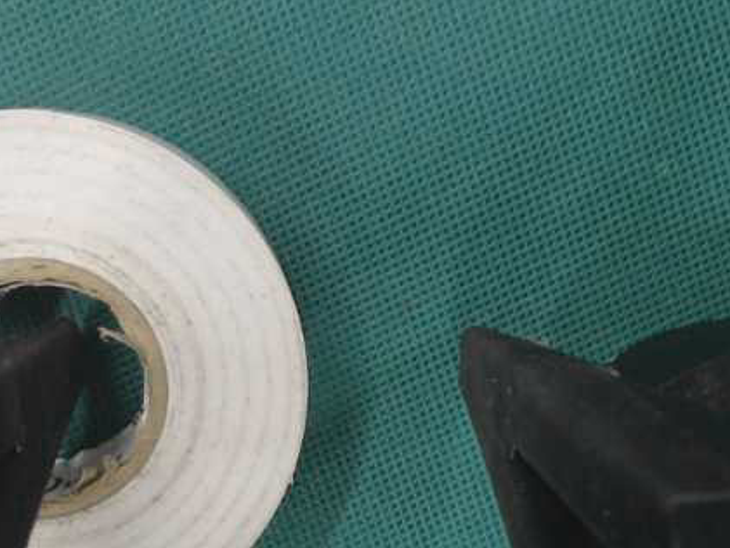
Estimate how far from the lens the white tape @ (229, 378) is. Give it in mm. Roughly is fine. 150 millimetres
If I'm looking through this camera, how far away is the point at (675, 28) in mm? Roughly is fine. 166 millimetres
Determine whether the point at (474, 193) is located at a distance greater than 310 millimetres from the camera. Write 1 for yes and 0 for no. 0
Tell me how far it is between the point at (427, 9) and the white tape @ (229, 378). Give it in mm. Roughly is fine. 59 millimetres
Camera distance of the point at (366, 399) in mm? Roughly is fine. 168 millimetres
